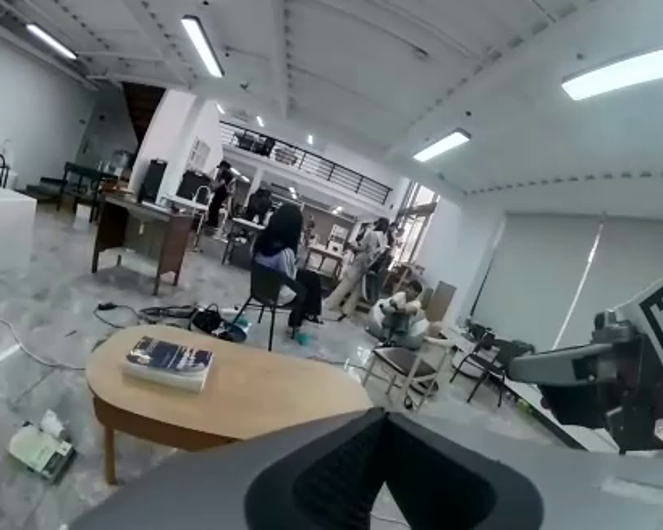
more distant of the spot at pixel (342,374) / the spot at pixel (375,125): The spot at pixel (375,125).
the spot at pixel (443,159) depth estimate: 3.7 metres.
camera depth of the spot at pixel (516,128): 2.1 metres.
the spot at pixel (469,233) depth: 4.2 metres.
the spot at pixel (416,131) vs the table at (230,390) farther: The spot at pixel (416,131).
